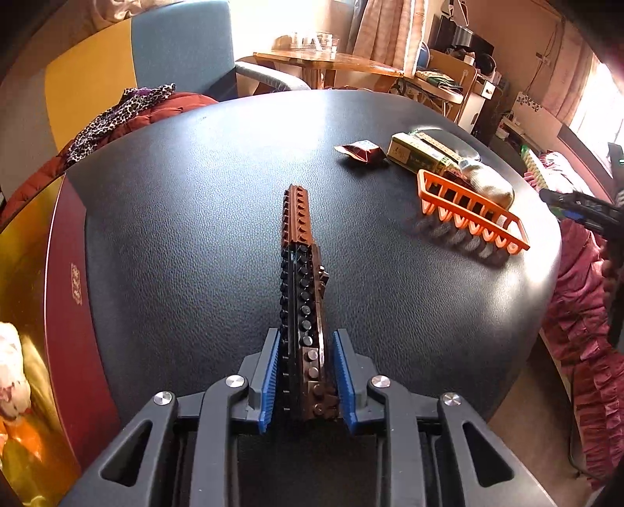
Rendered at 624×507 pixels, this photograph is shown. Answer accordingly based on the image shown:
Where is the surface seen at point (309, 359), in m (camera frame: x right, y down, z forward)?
(0.001, 0.038, 0.100)

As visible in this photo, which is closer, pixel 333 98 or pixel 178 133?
pixel 178 133

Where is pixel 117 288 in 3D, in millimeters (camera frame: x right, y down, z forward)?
(-139, 12, 136)

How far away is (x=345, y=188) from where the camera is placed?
0.695 ft

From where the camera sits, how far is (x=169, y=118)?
0.992 ft

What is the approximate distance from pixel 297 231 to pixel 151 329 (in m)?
0.11

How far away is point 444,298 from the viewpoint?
156 mm

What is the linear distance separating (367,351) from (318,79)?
3.024 ft

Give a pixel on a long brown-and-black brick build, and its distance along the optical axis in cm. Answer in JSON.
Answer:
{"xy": [298, 242], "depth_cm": 14.0}

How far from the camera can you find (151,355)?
0.12 meters

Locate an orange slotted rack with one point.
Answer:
(472, 210)

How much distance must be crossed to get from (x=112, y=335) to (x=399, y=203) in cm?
26.0

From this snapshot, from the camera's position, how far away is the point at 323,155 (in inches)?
9.55

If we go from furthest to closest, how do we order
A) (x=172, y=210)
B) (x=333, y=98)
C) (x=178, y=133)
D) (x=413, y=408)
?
(x=333, y=98), (x=178, y=133), (x=172, y=210), (x=413, y=408)

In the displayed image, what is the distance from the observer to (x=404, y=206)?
0.680 ft

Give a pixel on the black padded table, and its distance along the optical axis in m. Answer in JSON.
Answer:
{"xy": [194, 194], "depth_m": 0.193}

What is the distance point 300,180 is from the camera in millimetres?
212

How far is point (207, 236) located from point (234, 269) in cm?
3.9

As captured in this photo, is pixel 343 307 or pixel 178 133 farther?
pixel 178 133

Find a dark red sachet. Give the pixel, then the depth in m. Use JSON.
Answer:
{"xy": [360, 150], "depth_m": 0.229}

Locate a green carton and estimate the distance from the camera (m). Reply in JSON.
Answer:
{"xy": [417, 150], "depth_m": 0.223}

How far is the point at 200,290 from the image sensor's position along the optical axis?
144 mm
